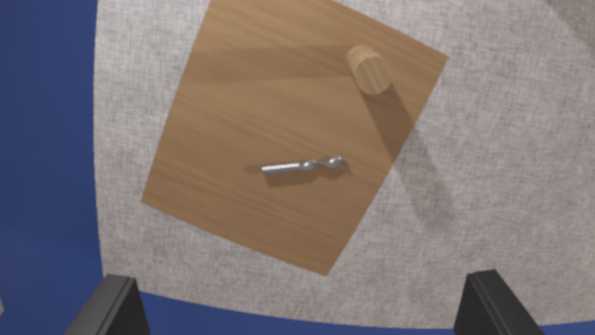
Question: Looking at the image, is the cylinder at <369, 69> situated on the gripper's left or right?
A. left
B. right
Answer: B

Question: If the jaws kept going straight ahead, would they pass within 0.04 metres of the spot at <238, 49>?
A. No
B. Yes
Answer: A

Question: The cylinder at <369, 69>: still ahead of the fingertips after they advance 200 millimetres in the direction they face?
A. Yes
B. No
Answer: A

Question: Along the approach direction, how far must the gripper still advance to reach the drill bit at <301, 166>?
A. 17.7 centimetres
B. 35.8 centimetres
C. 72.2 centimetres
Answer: B

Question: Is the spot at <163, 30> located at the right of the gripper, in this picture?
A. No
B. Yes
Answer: A

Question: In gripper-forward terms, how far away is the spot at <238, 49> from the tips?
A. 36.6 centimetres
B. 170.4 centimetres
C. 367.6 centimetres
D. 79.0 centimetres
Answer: A

